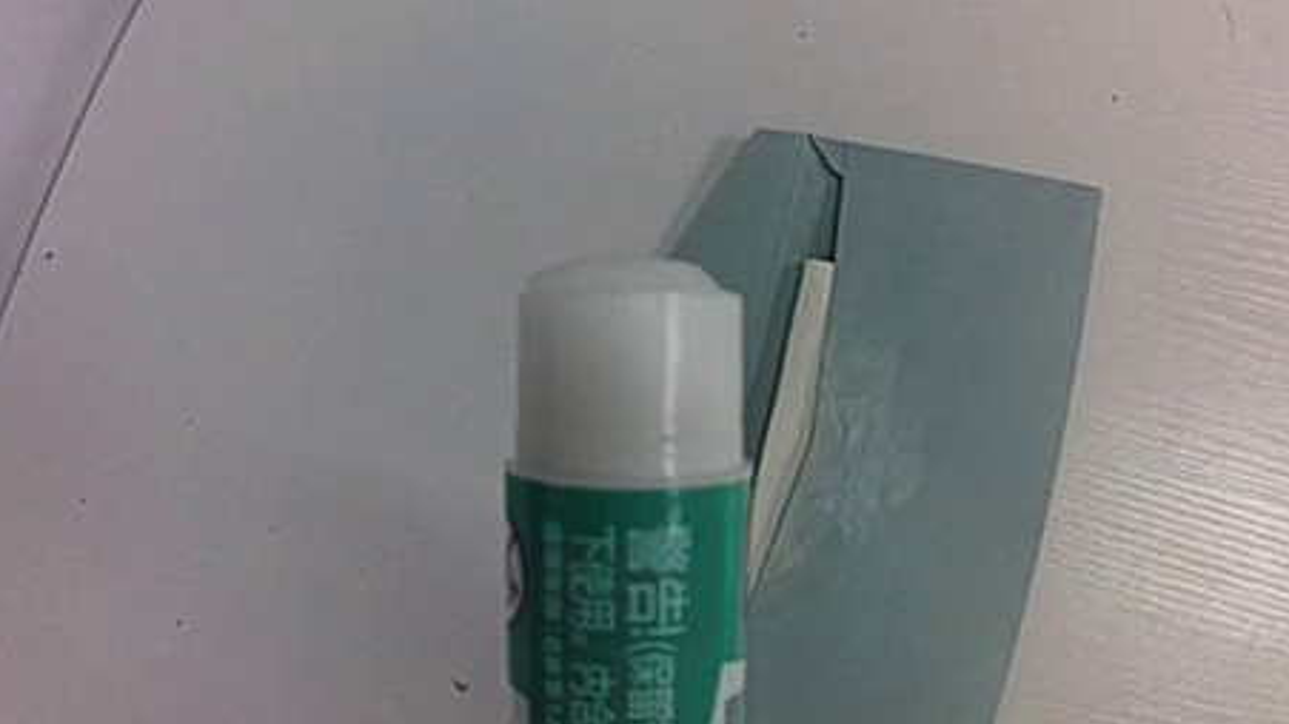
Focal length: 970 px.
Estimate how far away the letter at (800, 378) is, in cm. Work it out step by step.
True size ≈ 11.6 cm
Edges: (754, 589), (826, 260)
Size in the image = √((826 − 754)² + (589 − 260)²) = 337 px
Distance = focal length × true size ÷ size in the image = 970 × 11.6 ÷ 337 = 33.4 cm
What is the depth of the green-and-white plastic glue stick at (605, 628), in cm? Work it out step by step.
True size ≈ 1.8 cm
Edges: (506, 628), (745, 628)
Size in the image = 745 − 506 = 239 px
Distance = focal length × true size ÷ size in the image = 970 × 1.8 ÷ 239 = 7.3 cm
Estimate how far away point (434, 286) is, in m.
0.386
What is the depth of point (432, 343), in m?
0.379
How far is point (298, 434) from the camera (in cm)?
38.7
